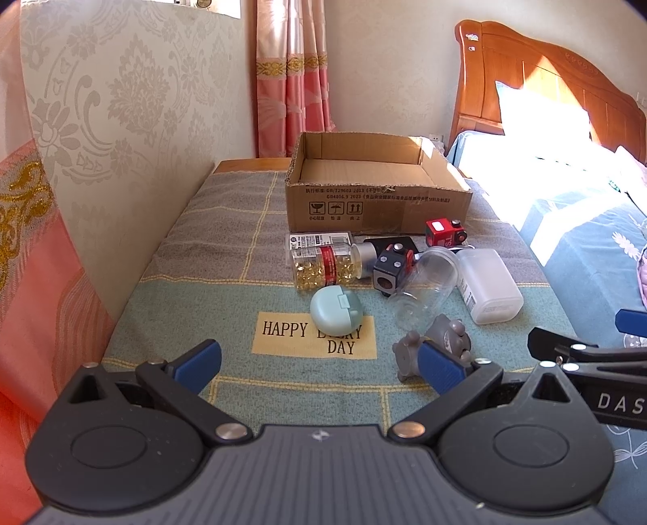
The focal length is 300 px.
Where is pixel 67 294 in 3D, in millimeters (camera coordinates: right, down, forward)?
(-234, 22, 206)

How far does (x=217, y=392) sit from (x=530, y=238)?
0.949 m

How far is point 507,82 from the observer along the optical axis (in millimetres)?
1074

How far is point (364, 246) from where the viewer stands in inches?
12.99

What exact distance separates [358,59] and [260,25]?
0.703m

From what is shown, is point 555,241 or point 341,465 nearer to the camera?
point 341,465

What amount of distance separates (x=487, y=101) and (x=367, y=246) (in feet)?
4.560

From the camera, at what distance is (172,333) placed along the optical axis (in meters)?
0.289

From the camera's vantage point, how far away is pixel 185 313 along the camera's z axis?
31.0 cm

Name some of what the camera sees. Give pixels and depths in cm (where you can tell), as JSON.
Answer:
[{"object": "white plastic box", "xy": [489, 285], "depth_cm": 29.0}, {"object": "black cube toy", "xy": [391, 269], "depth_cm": 29.6}, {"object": "pill bottle", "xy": [326, 267], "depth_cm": 31.3}, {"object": "clear jar", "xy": [425, 287]}, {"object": "grey figurine", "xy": [408, 355], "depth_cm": 23.9}, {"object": "red toy train", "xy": [444, 237], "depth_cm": 34.8}]

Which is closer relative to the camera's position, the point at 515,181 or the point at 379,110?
the point at 515,181

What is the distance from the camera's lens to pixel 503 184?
0.933 meters

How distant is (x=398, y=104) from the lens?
1.377 meters

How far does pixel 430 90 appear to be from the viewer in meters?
1.310

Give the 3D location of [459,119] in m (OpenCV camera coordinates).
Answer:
(0.688, -0.744, 1.228)

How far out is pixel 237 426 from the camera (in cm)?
6.2

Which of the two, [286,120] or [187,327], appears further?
[286,120]

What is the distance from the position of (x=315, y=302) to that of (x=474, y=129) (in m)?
1.421
